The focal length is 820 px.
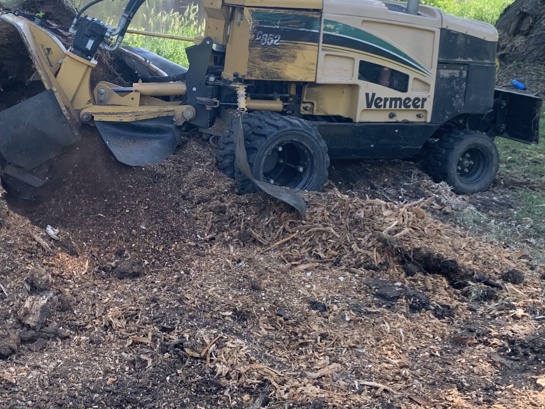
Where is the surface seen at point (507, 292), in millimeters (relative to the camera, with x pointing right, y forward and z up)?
(1525, 5743, -573)

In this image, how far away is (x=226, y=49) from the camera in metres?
7.19

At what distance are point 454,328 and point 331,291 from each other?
2.49 ft

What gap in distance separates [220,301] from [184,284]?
399 mm

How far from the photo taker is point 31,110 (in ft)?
21.6

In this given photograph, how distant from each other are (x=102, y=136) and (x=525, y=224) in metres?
3.72

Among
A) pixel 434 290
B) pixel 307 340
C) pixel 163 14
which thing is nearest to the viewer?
pixel 307 340

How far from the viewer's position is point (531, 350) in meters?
4.98

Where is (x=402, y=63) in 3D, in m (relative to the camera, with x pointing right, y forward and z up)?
(1.16, 7.56, 1.28)

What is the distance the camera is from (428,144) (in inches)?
329

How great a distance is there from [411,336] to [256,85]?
3102mm

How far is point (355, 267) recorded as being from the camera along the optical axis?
579cm

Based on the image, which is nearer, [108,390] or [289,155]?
[108,390]

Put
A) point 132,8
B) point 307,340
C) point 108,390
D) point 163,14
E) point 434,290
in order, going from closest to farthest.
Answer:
point 108,390
point 307,340
point 434,290
point 132,8
point 163,14

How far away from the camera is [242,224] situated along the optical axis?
612 centimetres

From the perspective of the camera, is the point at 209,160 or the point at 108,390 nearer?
the point at 108,390

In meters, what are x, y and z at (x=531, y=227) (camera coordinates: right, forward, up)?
(2.17, 7.39, -0.18)

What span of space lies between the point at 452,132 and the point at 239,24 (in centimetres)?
253

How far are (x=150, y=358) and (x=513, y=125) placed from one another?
574 centimetres

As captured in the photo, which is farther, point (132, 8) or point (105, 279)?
point (132, 8)

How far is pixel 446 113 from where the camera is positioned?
801 centimetres

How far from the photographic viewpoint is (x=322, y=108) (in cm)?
742

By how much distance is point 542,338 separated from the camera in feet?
16.8
